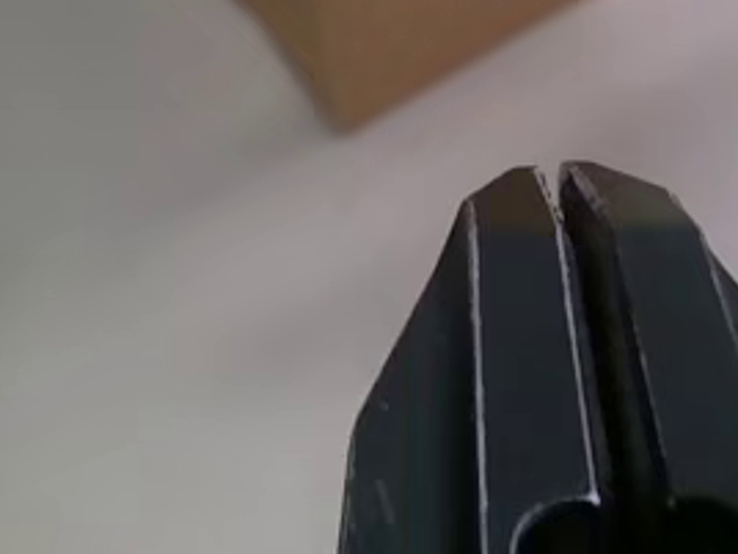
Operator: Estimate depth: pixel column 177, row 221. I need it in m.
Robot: 0.204 metres
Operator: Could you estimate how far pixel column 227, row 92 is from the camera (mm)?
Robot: 211 millimetres
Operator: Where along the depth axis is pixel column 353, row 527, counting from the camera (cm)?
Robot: 6.3 centimetres
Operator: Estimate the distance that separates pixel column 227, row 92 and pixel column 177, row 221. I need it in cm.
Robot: 2.7 centimetres
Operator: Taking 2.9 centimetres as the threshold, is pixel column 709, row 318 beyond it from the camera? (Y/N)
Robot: Y
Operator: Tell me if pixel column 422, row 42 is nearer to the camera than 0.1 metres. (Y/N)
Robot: N
